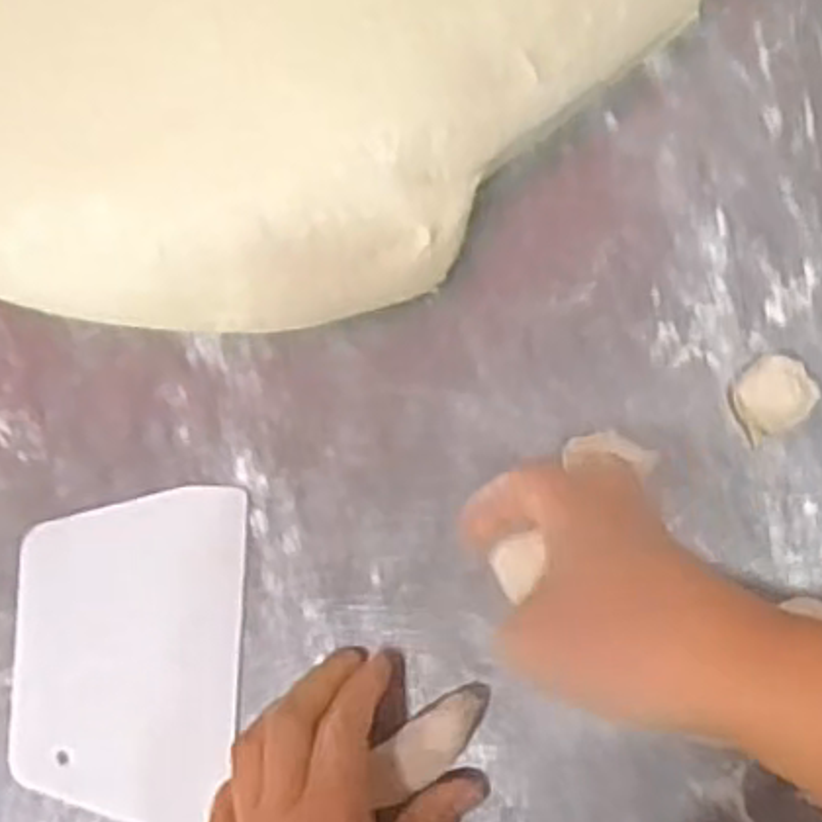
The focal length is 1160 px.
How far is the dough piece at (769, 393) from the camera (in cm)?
48.5
